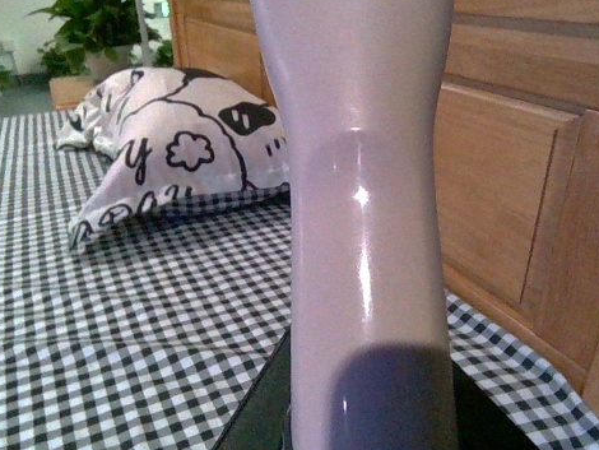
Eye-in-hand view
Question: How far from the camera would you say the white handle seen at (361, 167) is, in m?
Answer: 0.078

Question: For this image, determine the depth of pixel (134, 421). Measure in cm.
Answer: 44.2

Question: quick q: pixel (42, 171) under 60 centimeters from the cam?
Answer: No

